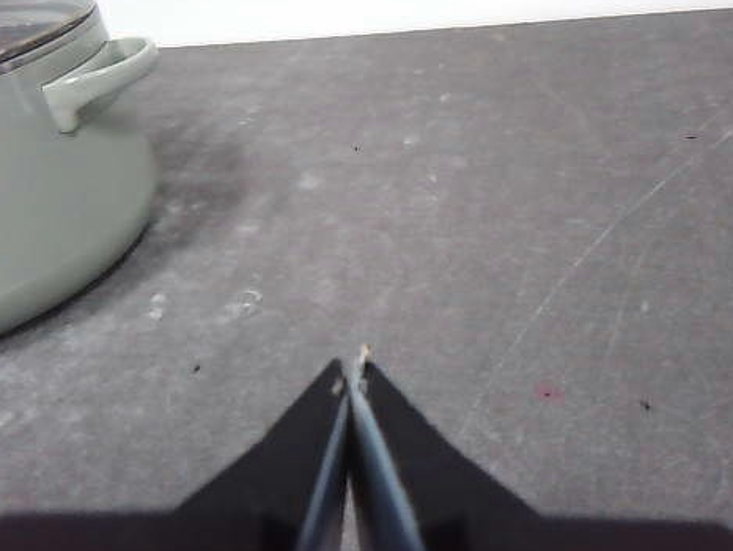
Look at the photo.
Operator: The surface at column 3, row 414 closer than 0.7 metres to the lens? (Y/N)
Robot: Y
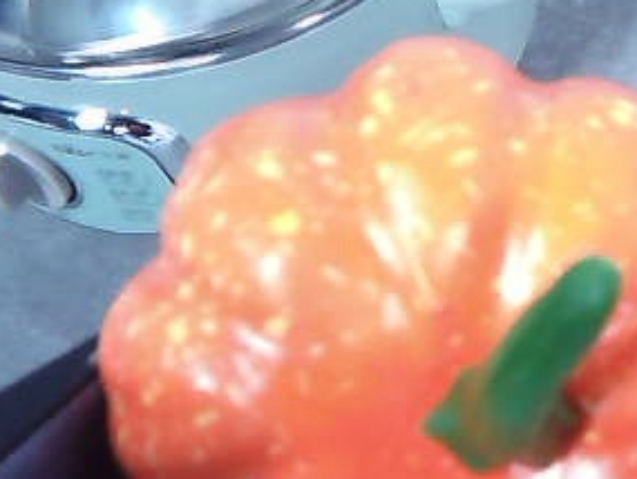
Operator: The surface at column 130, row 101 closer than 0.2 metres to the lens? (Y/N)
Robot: N
